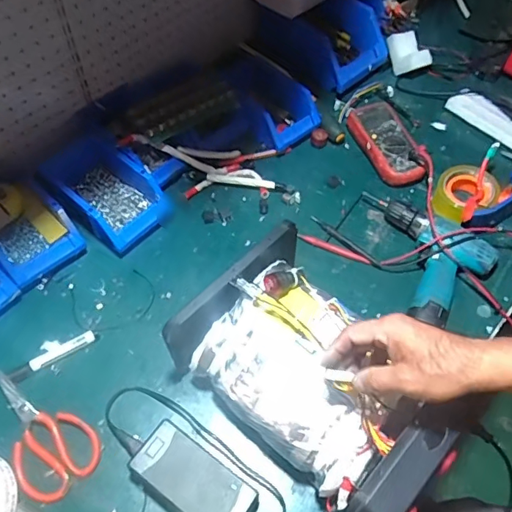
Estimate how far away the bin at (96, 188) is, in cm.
78.1
